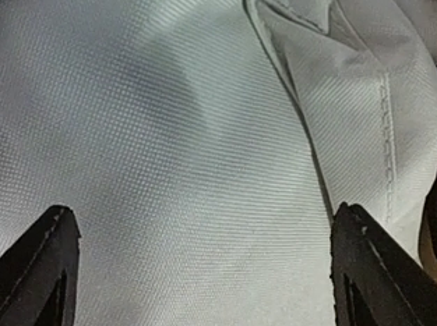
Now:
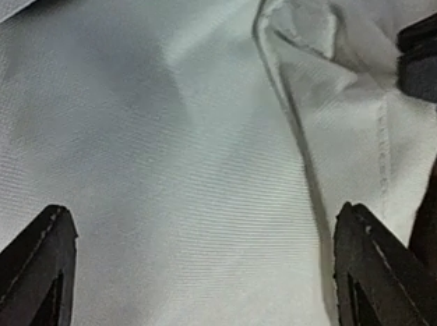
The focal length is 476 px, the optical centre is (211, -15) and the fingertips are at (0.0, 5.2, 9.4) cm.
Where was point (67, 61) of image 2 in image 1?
[52, 35]
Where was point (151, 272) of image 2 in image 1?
[148, 267]
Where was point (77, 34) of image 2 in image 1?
[62, 5]
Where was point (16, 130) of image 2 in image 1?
[0, 109]
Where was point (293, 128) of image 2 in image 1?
[295, 108]
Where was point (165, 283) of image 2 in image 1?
[163, 279]
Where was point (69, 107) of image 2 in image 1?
[54, 85]
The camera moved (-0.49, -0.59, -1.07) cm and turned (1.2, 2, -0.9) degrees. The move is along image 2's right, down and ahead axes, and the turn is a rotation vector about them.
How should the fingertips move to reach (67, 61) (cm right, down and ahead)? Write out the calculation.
In image 1: (52, 35)
Lens distortion: small
With the camera's turn undone = (52, 35) rotated by (-1.2, -2, 0.9) degrees = (32, 43)
Shift in x = 32 - 67 = -35 px
Pixels from centre = 32 - 211 = -179 px
Depth = (focal length · move right - pixels from centre · move ahead) / shift = (476 · (-0.49) - (-179) · (-1.07)) / (-35) = (-233.24 - 191.53) / (-35) = -424.77 / (-35) = 12.1 cm
Right of the camera ≈ -3.8 cm
Down from the camera ≈ 2.0 cm
From the fingertips = (right, down, depth) - fingertips = (-3.8, 2.0, 12.1) - (0.0, 5.2, 9.4) = (-3.8, -3.2, 2.7) cm
Would the fingertips close on that exact spot? no
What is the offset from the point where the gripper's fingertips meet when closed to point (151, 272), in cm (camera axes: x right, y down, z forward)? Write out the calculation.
In image 1: (148, 267)
Lens distortion: significant, but it mostly cancels in the depth
With the camera's turn undone = (148, 267) rotated by (-1.2, -2, 0.9) degrees = (125, 281)
Shift in x = 125 - 151 = -26 px
Pixels from centre = 125 - 211 = -86 px
Depth = (focal length · move right - pixels from centre · move ahead) / shift = (476 · (-0.49) - (-86) · (-1.07)) / (-26) = (-233.24 - 92.02) / (-26) = -325.26 / (-26) = 12.5 cm
Right of the camera ≈ -1.8 cm
Down from the camera ≈ 8.7 cm
From the fingertips = (right, down, depth) - fingertips = (-1.8, 8.7, 12.5) - (0.0, 5.2, 9.4) = (-1.8, 3.5, 3.1) cm
Would the fingertips close on that exact spot? no
